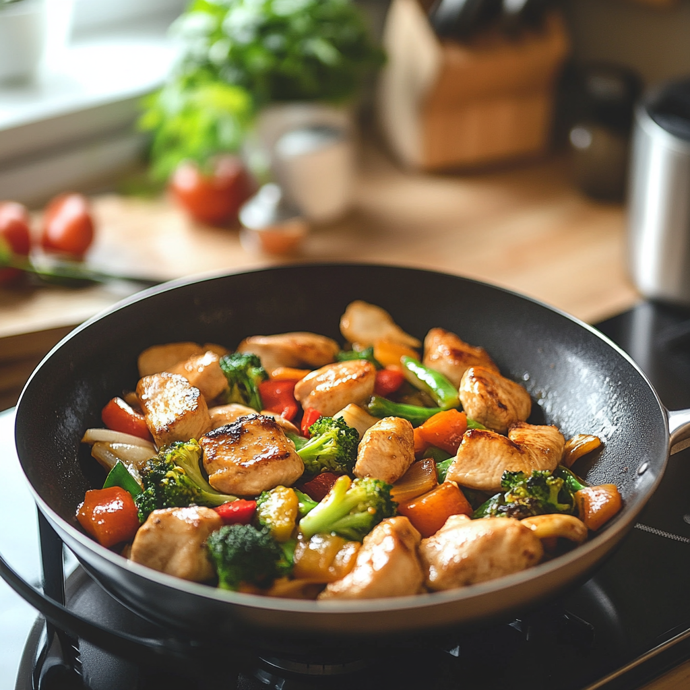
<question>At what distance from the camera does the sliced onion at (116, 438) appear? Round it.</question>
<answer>Estimated at 22 inches.</answer>
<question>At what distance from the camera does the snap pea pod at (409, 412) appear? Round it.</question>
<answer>Estimated at 23 inches.</answer>
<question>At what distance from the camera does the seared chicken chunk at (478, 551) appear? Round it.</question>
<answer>Estimated at 19 inches.</answer>
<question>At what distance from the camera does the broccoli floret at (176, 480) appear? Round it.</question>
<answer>Estimated at 21 inches.</answer>
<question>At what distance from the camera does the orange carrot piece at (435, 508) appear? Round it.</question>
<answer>Estimated at 21 inches.</answer>
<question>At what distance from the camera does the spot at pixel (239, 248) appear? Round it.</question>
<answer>Estimated at 34 inches.</answer>
